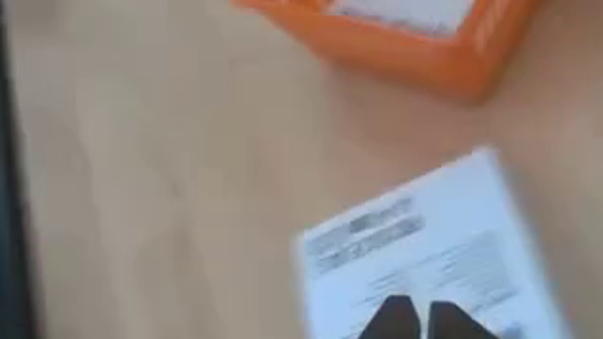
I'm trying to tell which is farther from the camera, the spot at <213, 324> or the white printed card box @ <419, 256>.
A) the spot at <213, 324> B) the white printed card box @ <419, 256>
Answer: A
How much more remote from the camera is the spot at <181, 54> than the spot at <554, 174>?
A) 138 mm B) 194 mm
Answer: A
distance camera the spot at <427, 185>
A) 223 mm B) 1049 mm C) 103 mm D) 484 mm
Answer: A
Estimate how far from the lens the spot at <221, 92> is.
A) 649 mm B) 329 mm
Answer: B
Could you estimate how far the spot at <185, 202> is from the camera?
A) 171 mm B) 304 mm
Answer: B
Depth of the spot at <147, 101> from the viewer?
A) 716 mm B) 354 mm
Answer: B
